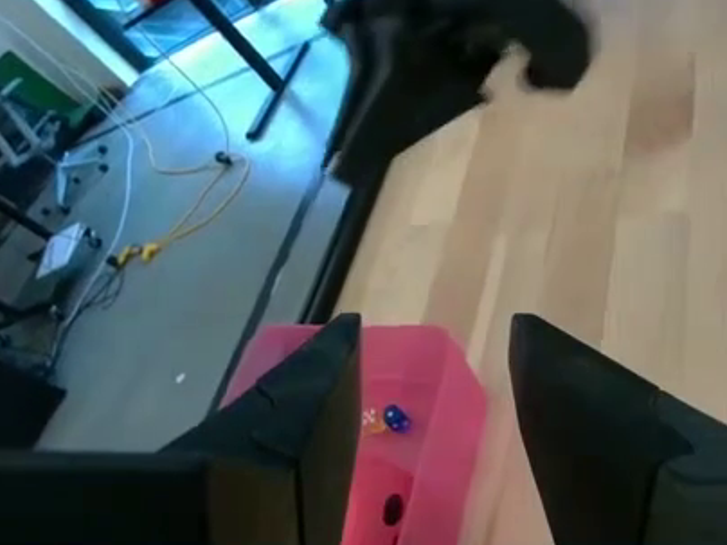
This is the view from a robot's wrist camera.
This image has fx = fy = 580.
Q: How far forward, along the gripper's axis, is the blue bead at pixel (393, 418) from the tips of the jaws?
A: 24.3 centimetres
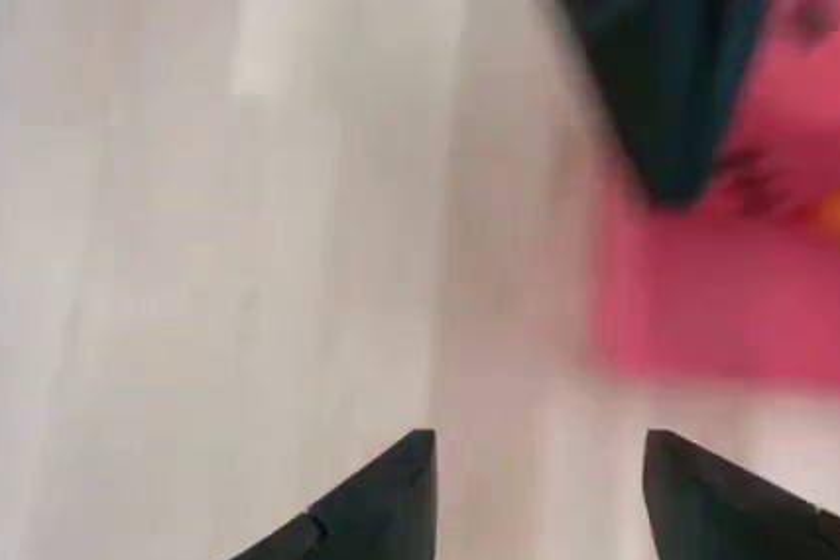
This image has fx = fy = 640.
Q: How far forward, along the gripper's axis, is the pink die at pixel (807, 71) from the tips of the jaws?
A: 13.6 centimetres
